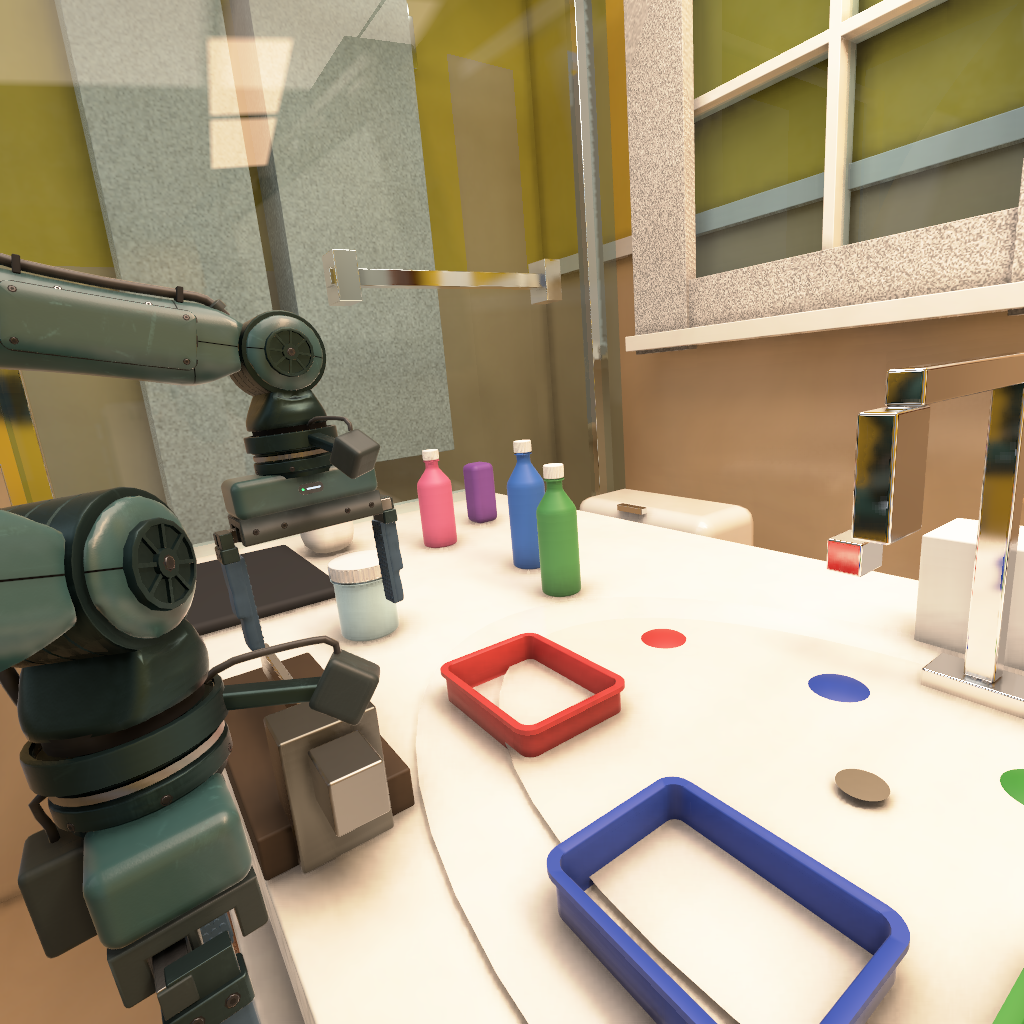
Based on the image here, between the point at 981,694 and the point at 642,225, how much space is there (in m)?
1.43

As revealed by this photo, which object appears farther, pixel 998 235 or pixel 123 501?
pixel 998 235

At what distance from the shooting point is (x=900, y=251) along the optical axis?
1.10m

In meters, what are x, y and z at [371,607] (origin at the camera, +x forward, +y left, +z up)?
(0.667, 0.160, -0.109)

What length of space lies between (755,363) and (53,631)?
5.181 feet

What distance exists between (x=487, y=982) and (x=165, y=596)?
23.8cm

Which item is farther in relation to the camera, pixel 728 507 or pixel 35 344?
pixel 728 507

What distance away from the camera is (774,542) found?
5.107 ft

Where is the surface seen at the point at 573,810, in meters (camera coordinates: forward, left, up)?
(0.377, -0.039, -0.191)

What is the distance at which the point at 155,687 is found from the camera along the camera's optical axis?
8.46 inches

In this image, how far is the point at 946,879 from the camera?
0.31 meters

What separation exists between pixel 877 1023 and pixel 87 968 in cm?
165.1

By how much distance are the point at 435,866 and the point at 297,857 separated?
0.09 meters

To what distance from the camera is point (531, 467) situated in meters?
0.86

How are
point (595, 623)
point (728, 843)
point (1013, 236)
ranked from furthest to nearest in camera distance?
point (1013, 236), point (595, 623), point (728, 843)

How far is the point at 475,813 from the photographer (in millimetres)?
388

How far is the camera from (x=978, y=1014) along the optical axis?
244mm

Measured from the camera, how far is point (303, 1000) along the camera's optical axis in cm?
29.9

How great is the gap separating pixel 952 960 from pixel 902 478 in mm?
225

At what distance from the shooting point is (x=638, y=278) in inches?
63.09

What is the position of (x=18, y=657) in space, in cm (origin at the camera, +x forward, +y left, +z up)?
(17.6, 14.8, -4.4)

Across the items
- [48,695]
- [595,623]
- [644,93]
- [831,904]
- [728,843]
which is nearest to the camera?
[48,695]
